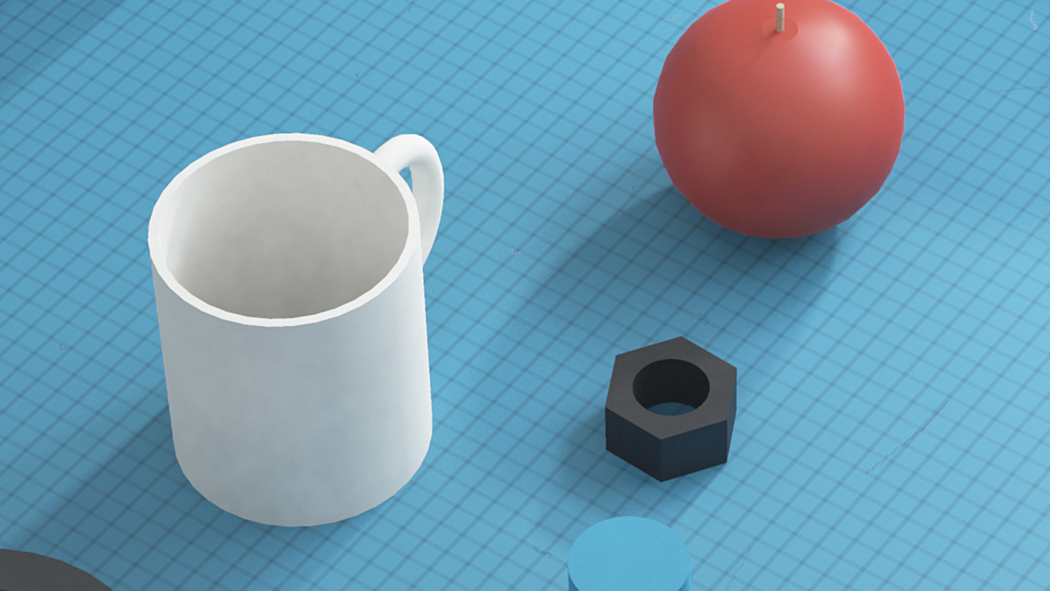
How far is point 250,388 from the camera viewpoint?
4.520ft

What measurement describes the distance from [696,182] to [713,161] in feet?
0.044

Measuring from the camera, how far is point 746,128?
1.450 metres

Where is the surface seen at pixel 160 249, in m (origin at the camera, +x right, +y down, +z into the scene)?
(-0.111, -0.014, 1.389)

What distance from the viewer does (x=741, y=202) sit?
146.3 centimetres

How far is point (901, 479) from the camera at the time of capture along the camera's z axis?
1427mm

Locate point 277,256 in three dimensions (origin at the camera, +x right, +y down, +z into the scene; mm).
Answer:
(-78, -12, 1447)

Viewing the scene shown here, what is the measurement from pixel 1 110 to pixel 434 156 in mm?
189

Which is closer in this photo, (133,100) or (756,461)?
(756,461)

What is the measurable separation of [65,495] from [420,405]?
11.6 cm

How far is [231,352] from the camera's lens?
1369 millimetres

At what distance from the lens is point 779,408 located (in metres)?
1.450

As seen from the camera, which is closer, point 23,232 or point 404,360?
point 404,360

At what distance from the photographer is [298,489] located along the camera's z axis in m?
1.409

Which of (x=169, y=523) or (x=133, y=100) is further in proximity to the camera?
(x=133, y=100)

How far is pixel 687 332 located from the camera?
1474mm

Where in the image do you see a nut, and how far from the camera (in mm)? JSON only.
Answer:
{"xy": [671, 382], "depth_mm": 1446}

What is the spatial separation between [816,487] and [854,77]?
134 millimetres
